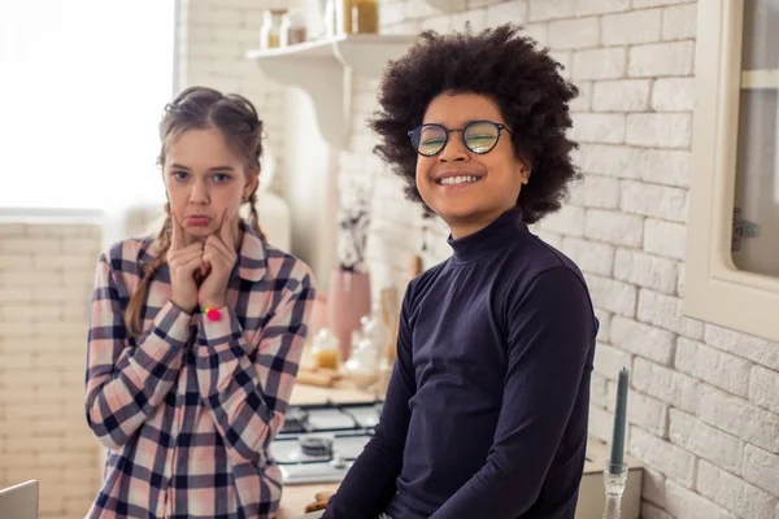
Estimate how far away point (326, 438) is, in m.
2.619
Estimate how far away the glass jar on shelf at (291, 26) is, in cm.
349.6
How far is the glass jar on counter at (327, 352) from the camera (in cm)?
327.1
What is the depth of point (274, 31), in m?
3.670
